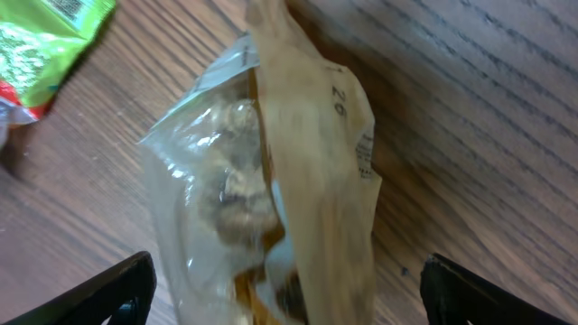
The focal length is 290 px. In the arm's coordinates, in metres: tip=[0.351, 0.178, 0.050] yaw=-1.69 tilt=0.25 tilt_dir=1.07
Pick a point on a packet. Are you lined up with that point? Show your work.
Packet: at (219, 180)
Spot straight below the gripper: (313, 193)
Offset right in the picture ≈ -0.029 m
Offset up in the picture ≈ 0.022 m
Picture right, in the arm's axes = (cos(yaw), sin(yaw)) = (cos(-1.69), sin(-1.69)) = (-0.119, -0.993)
Picture up, in the arm's axes = (-sin(yaw), cos(yaw)) = (0.993, -0.119)
Move = offset right · picture right + offset up · picture up = -0.029 · (-0.119, -0.993) + 0.022 · (0.993, -0.119) = (0.025, 0.026) m
New position = tip + move = (0.351, 0.178) + (0.025, 0.026) = (0.376, 0.204) m
Distance to move = √(0.025² + 0.026²) = 0.036 m
Lined up (within 0.02 m)? 0.036 ≥ 0.02, so no
